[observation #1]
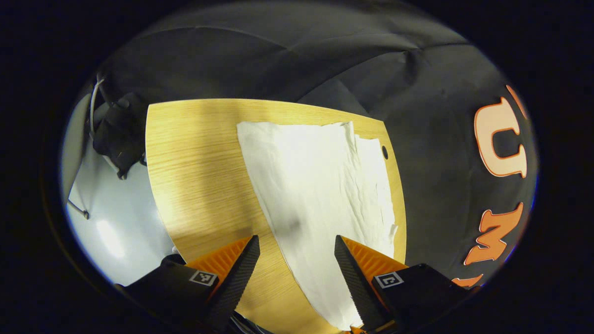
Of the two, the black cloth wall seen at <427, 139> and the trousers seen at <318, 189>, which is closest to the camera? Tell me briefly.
Going with the trousers.
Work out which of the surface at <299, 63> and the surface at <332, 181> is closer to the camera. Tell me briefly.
Should be the surface at <332, 181>.
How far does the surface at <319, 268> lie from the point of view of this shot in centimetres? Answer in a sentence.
Its depth is about 19.8 cm.
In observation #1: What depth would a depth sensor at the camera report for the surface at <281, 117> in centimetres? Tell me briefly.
Maybe 22.6 cm.
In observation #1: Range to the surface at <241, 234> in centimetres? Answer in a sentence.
I'd say 14.9 cm.
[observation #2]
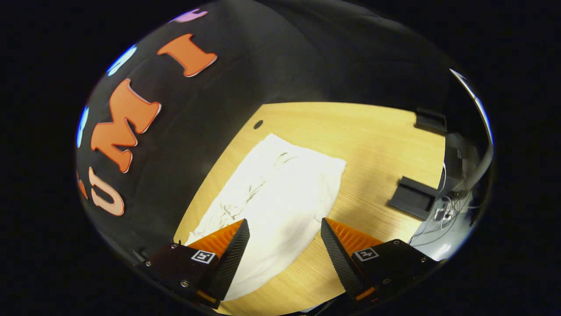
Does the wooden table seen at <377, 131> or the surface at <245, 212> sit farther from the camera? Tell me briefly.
The surface at <245, 212>, I'd say.
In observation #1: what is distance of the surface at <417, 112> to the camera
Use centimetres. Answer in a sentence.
Its depth is about 48.8 cm.
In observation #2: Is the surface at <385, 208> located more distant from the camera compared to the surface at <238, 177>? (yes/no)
No.
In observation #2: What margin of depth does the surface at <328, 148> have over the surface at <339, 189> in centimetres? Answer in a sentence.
It's 7.1 cm farther away.
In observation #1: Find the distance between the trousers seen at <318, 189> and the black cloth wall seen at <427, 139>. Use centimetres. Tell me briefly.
Somewhere around 59.0 cm.
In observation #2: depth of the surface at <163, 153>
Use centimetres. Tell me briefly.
45.8 cm, roughly.
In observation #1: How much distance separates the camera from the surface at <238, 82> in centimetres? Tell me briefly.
Approximately 49.3 cm.
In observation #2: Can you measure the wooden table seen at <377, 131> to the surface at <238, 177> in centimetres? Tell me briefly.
About 41.4 cm, straight-line.
